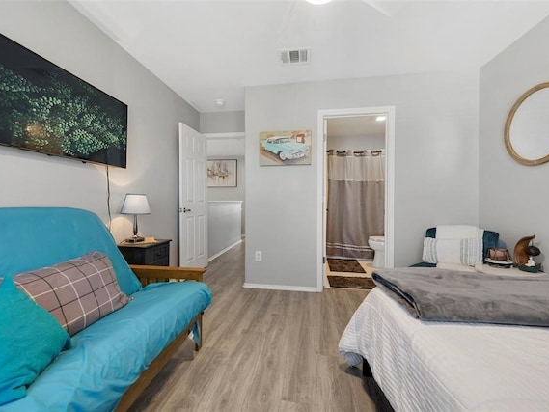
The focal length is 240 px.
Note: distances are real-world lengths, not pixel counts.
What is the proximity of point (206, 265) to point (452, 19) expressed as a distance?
3974 mm

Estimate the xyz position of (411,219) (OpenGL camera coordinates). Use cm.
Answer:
(152, -15, -273)

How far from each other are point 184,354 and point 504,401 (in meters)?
1.70

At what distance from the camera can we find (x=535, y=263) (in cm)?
188

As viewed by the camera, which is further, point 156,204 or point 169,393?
point 156,204

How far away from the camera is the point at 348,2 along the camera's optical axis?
1717 mm

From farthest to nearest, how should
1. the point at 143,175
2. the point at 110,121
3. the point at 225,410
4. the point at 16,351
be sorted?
the point at 143,175, the point at 110,121, the point at 225,410, the point at 16,351

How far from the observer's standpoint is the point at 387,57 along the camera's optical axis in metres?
2.38

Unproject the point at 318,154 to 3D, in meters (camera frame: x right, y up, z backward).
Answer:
(0.52, 0.60, -2.83)

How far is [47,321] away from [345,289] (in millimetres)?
2740

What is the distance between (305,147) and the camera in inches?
112

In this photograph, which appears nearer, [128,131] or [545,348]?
[545,348]

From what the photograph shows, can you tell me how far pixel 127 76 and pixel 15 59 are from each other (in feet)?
3.50

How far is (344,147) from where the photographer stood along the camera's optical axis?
189 inches

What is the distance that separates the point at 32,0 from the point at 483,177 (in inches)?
155

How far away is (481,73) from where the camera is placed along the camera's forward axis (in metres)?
2.56

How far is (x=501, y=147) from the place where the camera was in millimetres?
2303

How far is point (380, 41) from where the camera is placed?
7.01 ft

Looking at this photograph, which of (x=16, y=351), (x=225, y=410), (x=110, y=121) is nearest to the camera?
(x=16, y=351)

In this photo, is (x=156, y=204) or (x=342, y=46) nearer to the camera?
(x=342, y=46)

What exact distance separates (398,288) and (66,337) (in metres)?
1.38

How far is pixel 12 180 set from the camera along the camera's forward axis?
1.34m

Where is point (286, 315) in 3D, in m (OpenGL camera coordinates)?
(0.10, -1.03, -2.26)
